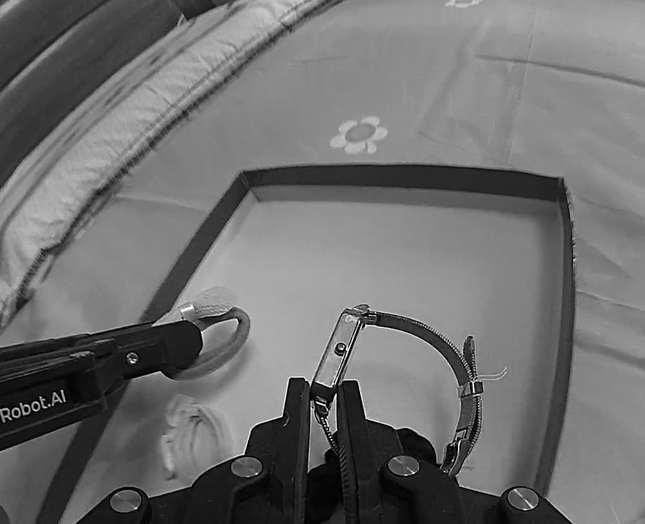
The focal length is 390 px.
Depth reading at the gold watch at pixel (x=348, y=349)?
12.2 cm
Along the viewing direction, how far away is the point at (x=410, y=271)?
19.9 cm
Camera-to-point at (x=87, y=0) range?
60.1 cm
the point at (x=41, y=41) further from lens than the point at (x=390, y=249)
Yes
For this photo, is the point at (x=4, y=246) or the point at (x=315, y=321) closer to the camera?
The point at (x=315, y=321)
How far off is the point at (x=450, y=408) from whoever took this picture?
14.8 cm
